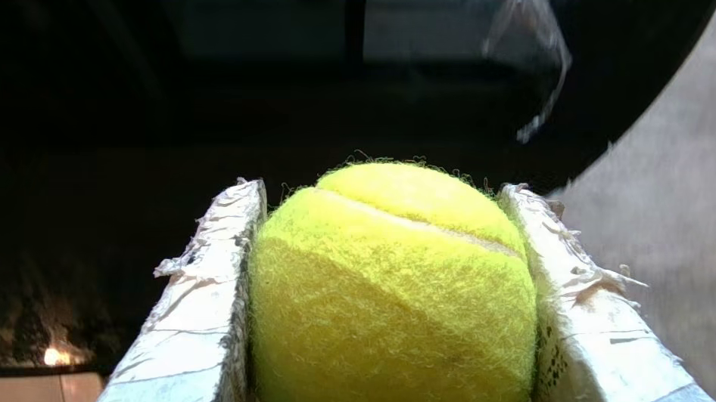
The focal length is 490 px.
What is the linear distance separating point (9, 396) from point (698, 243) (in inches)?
38.83

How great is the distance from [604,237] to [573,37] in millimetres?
493

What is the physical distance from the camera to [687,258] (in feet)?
2.35

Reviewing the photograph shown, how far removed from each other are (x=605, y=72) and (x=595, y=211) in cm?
48.8

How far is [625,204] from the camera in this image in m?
0.75

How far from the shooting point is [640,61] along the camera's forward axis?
31.4cm

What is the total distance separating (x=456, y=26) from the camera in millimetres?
319

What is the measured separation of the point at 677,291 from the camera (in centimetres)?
69.6

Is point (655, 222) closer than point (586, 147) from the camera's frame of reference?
No

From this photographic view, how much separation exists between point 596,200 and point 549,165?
52.5 cm

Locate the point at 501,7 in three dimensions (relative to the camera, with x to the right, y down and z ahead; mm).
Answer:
(91, -124, 322)

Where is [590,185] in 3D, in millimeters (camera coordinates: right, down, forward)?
(363, -23, 776)

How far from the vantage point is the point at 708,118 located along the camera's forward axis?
82.3 cm

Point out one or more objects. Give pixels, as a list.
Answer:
- fuzzy yellow-green tennis ball (392,309)

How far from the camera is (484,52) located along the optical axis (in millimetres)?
314

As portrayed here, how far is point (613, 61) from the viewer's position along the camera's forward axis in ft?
1.03
